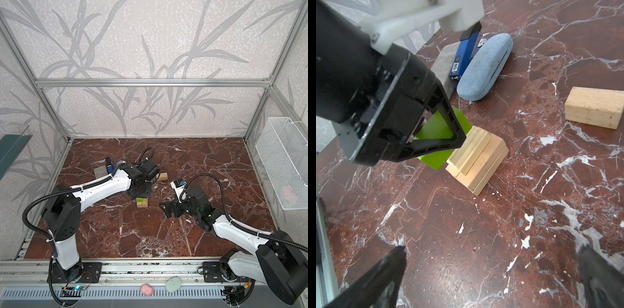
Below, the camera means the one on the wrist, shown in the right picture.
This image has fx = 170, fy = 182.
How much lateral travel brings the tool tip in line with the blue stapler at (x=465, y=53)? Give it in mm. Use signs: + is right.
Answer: -44
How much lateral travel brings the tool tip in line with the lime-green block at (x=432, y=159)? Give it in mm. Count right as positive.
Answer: -56
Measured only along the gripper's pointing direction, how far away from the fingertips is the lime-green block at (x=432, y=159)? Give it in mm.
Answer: 95
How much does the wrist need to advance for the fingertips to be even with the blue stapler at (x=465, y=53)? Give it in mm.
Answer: 345
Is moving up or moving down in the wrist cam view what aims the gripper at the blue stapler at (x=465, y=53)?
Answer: up
